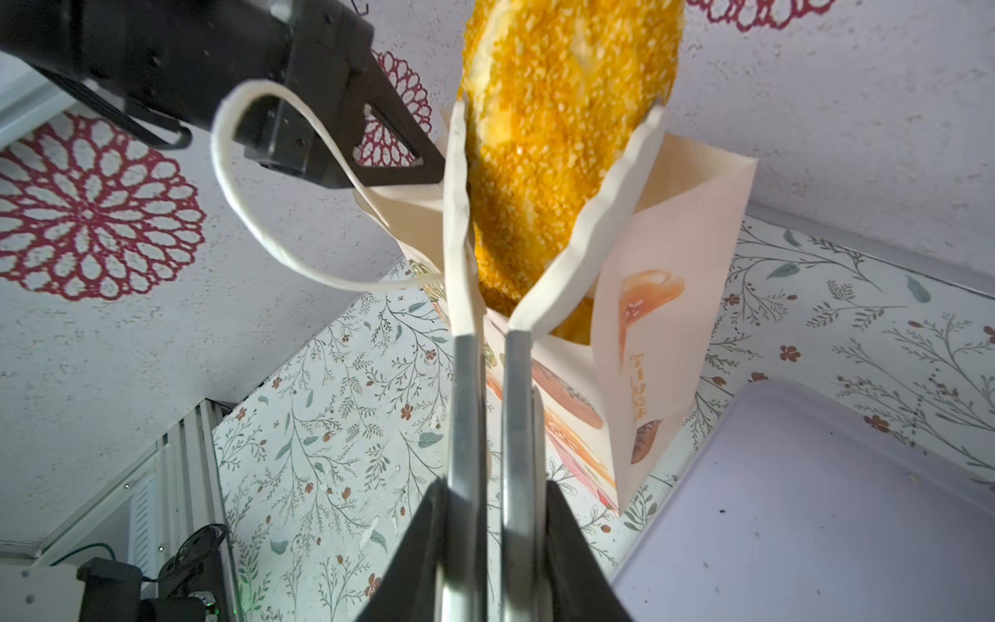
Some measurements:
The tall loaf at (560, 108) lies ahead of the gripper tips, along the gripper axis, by 0.055 meters.
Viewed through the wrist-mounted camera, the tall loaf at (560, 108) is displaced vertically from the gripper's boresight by 0.089 meters up.
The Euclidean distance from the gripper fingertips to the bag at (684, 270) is 0.120 meters.
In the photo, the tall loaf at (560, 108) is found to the right of the gripper.
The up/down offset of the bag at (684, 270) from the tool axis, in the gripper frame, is 0.031 meters up.
